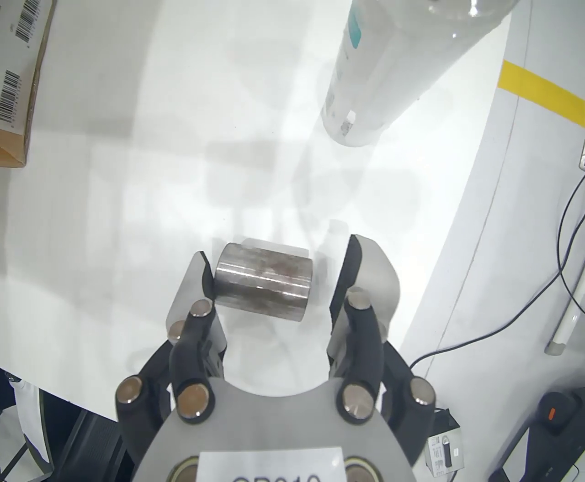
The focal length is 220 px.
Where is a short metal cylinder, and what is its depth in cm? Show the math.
Position in the image: (263, 282)
Edge pixels: (215, 271), (309, 291)
Size in pixels = √((309 − 215)² + (291 − 271)²) = 96 px
Actual size ≈ 4.9 cm
Distance = focal length × actual size / size in pixels = 220 × 4.9 / 96 = 11.2 cm
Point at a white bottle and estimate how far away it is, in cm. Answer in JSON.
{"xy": [384, 77], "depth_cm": 7.1}
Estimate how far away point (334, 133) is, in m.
0.129
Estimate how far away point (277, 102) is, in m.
0.136
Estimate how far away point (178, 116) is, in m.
0.140
